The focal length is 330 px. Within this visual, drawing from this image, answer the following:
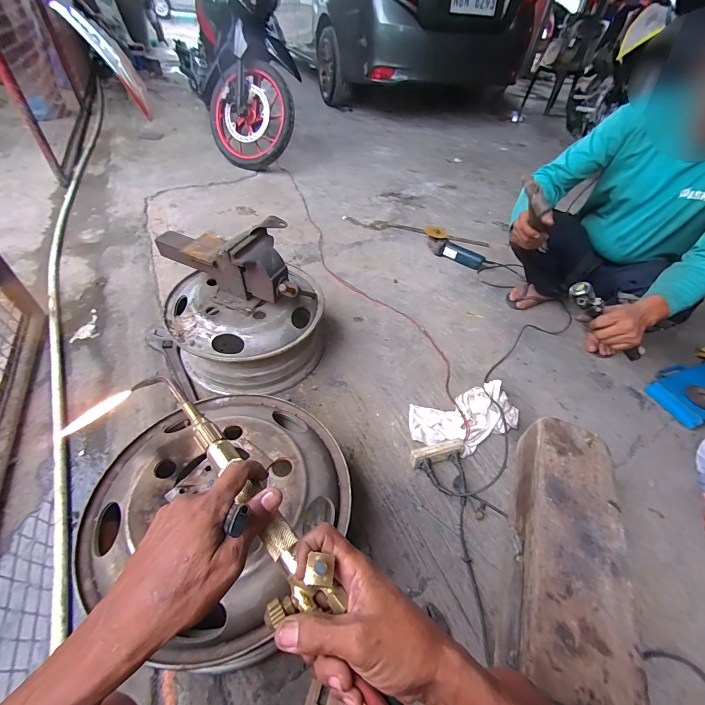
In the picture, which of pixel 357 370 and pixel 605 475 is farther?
pixel 357 370

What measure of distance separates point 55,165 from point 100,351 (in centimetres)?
150.2

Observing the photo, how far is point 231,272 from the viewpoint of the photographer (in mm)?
838

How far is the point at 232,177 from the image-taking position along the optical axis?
6.663 feet

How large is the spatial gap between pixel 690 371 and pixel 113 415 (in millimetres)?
1705

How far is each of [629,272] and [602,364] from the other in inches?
12.11

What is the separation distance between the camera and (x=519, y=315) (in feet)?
4.201

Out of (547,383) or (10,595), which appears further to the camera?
(547,383)

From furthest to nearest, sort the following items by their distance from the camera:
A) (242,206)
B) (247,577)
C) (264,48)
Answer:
(264,48)
(242,206)
(247,577)

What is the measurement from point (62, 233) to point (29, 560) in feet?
4.644

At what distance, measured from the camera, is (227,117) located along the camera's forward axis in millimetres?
2125

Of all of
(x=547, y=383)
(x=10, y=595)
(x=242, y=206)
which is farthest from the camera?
(x=242, y=206)

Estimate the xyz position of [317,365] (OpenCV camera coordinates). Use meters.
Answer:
(-0.108, 0.040, 1.041)

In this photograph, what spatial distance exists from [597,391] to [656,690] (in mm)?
703

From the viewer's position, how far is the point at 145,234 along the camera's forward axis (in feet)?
5.046

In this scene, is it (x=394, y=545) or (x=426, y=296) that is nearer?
(x=394, y=545)

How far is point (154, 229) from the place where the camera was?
1.578 metres

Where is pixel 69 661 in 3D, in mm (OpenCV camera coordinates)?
(-189, 206, 222)

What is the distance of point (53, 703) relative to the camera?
8.22 inches

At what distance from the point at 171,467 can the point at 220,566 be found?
0.396m

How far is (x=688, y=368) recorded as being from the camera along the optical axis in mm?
1077

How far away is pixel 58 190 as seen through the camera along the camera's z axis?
5.772 ft

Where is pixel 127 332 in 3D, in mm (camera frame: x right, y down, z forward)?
(-725, -64, 1070)
